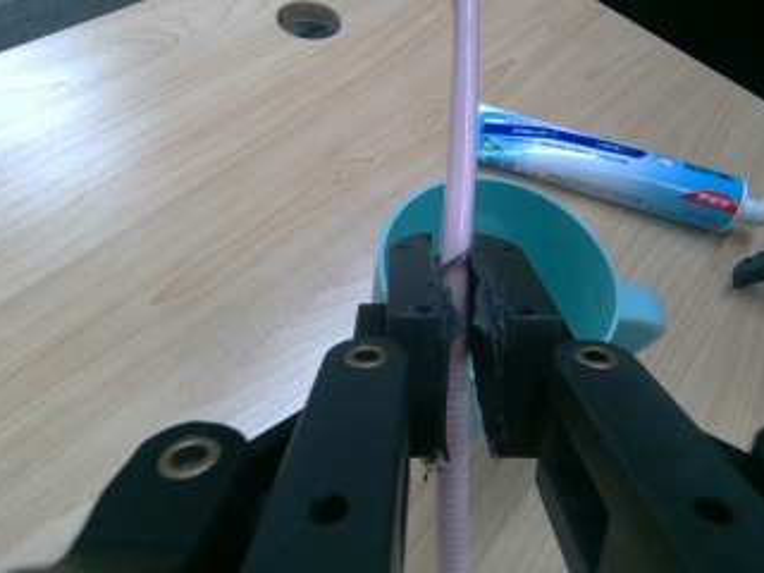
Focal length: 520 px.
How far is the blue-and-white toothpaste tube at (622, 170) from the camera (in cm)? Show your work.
True size ~ 3.6 cm
Edges: (613, 202), (629, 147)
Size in the image = sqrt((629 - 613)**2 + (202 - 147)**2) = 57 px
Distance from the camera = focal length * true size / size in the image = 520 * 3.6 / 57 = 32.8 cm
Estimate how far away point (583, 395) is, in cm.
6.9
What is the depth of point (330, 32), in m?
0.405
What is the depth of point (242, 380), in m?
0.246
